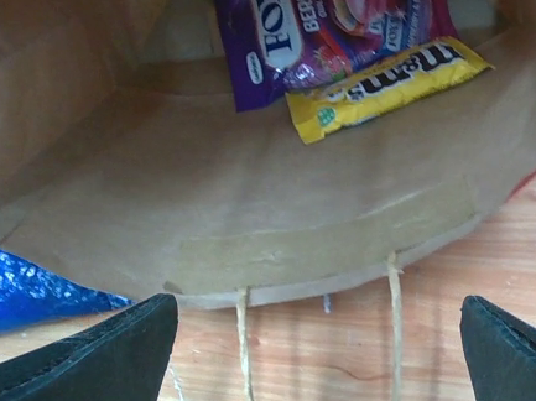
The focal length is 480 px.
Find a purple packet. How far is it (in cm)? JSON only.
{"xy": [308, 17], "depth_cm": 35.7}
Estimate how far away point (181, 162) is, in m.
0.320
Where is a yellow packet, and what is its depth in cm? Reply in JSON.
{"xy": [427, 68], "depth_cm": 32.5}
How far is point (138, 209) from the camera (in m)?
0.273
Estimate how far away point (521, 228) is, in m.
0.273
